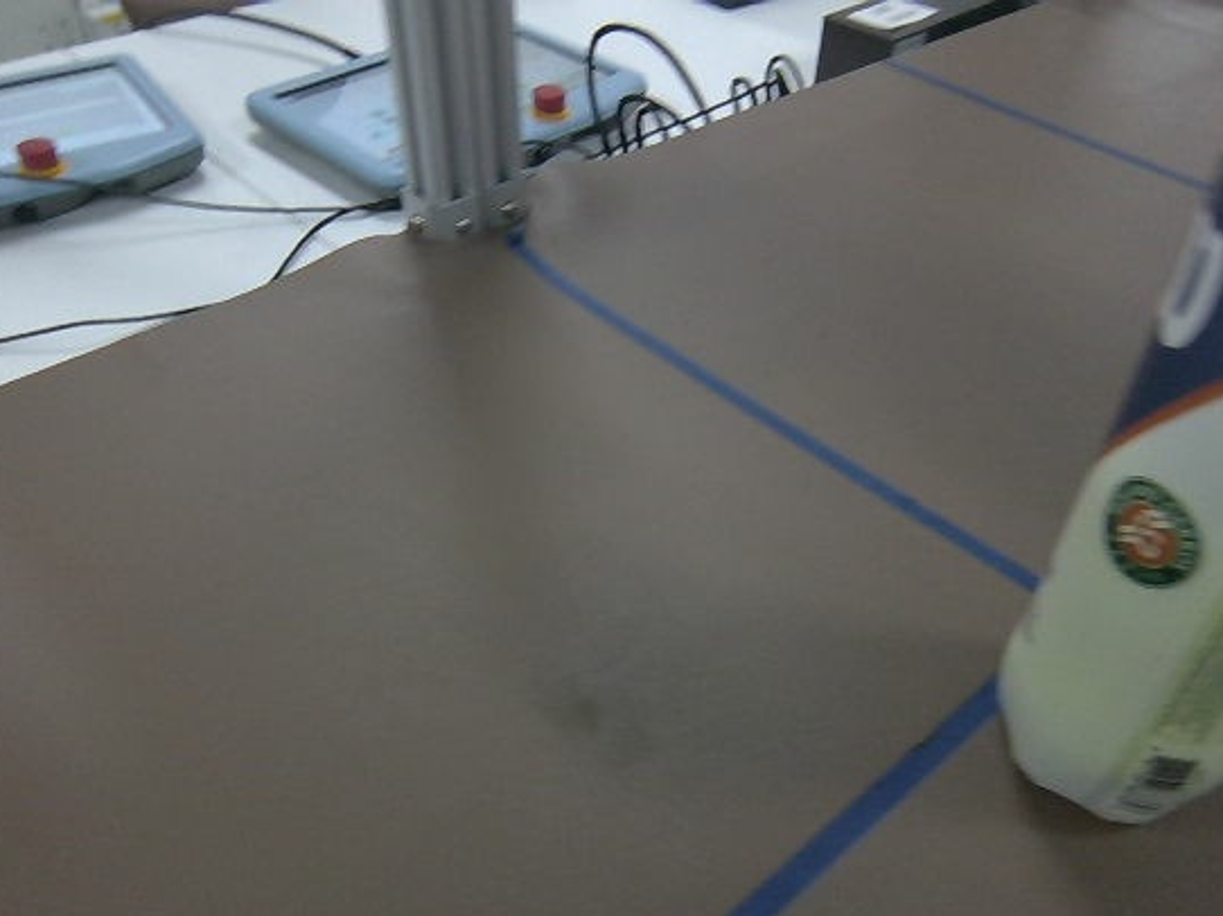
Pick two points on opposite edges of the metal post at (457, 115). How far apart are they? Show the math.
True size ≈ 5.9 cm
Edges: (403, 119), (516, 111)
Size in the image = √((516 − 403)² + (119 − 111)²) = 113 px
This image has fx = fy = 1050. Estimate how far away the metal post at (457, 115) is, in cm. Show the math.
Distance = focal length × true size / size in the image = 1050 × 5.9 / 113 = 54.8 cm
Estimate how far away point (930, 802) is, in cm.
37.3
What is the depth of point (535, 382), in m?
0.502
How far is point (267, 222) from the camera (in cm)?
76.9
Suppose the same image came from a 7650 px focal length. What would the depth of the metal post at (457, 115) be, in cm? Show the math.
Distance = focal length × true size / size in the image = 7650 × 5.9 / 113 = 399.4 cm
